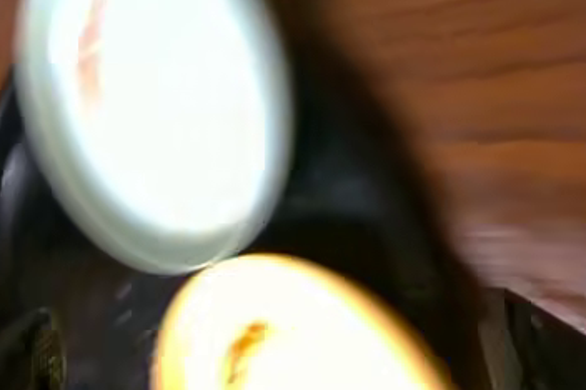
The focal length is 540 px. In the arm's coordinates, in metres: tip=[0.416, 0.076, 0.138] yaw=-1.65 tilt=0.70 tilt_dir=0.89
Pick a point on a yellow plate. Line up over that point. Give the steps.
Yellow plate: at (298, 352)
Where the gripper would land: (471, 220)
Gap right in the image ≈ -0.077 m
Gap up in the image ≈ -0.071 m
Image right, in the arm's axes = (cos(yaw), sin(yaw)) = (cos(-1.65), sin(-1.65)) = (-0.079, -0.997)
Image up, in the arm's axes = (-sin(yaw), cos(yaw)) = (0.997, -0.079)
Move = gap right × image right + gap up × image up = -0.077 × (-0.079, -0.997) + (-0.071) × (0.997, -0.079) = (-0.065, 0.082) m
Target = tip + move = (0.416, 0.076) + (-0.065, 0.082) = (0.351, 0.158) m
Length of the move = √((-0.065)² + 0.082²) = 0.105 m
Lined up before the move (within 0.02 m)? 0.105 ≥ 0.02, so no
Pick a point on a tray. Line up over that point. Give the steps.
Tray: at (348, 204)
Where the gripper would land: (471, 220)
Gap right in the image ≈ -0.052 m
Gap up in the image ≈ 0.002 m
Image right, in the arm's axes = (cos(yaw), sin(yaw)) = (cos(-1.65), sin(-1.65)) = (-0.079, -0.997)
Image up, in the arm's axes = (-sin(yaw), cos(yaw)) = (0.997, -0.079)
Move = gap right × image right + gap up × image up = -0.052 × (-0.079, -0.997) + 0.002 × (0.997, -0.079) = (0.006, 0.052) m
Target = tip + move = (0.416, 0.076) + (0.006, 0.052) = (0.422, 0.128) m
Length of the move = √(0.006² + 0.052²) = 0.052 m
Lined up before the move (within 0.02 m)? 0.052 ≥ 0.02, so no
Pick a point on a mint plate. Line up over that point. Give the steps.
Mint plate: at (157, 85)
Where the gripper would land: (471, 220)
Gap right in the image ≈ -0.154 m
Gap up in the image ≈ 0.057 m
Image right, in the arm's axes = (cos(yaw), sin(yaw)) = (cos(-1.65), sin(-1.65)) = (-0.079, -0.997)
Image up, in the arm's axes = (-sin(yaw), cos(yaw)) = (0.997, -0.079)
Move = gap right × image right + gap up × image up = -0.154 × (-0.079, -0.997) + 0.057 × (0.997, -0.079) = (0.069, 0.149) m
Target = tip + move = (0.416, 0.076) + (0.069, 0.149) = (0.485, 0.225) m
Length of the move = √(0.069² + 0.149²) = 0.164 m
Lined up before the move (within 0.02 m)? 0.164 ≥ 0.02, so no
